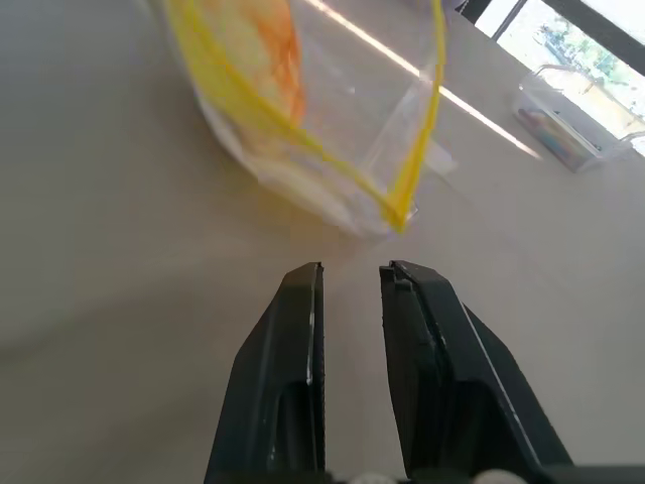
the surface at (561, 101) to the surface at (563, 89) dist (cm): 1.6
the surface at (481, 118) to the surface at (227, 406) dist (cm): 34.9
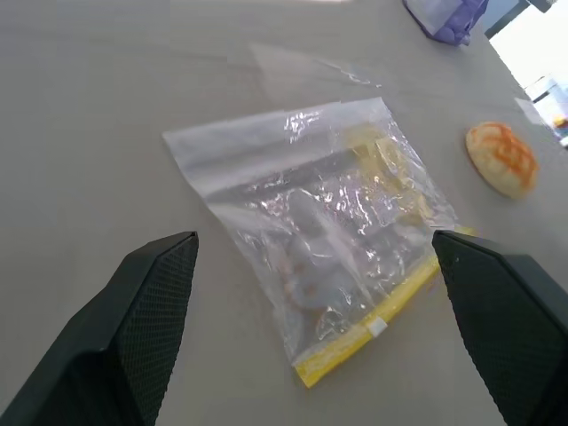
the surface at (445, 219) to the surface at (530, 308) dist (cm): 25.4
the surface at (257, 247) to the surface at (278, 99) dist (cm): 12.0
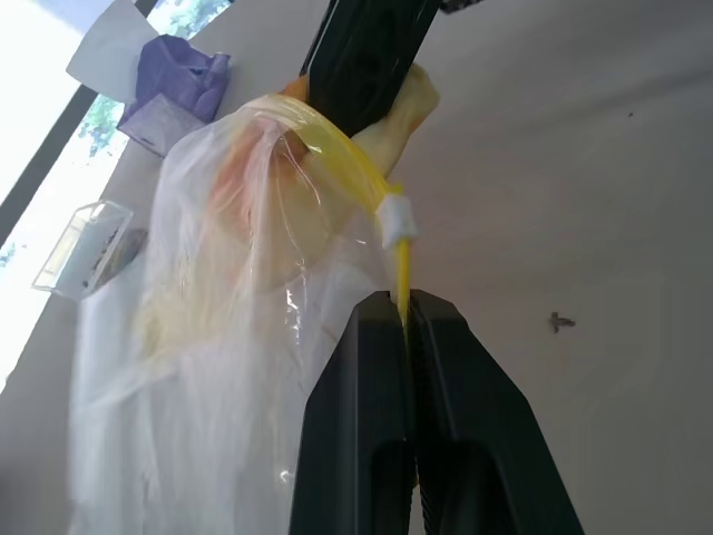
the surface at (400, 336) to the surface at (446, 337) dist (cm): 0.8
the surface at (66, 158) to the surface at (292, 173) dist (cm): 82.0
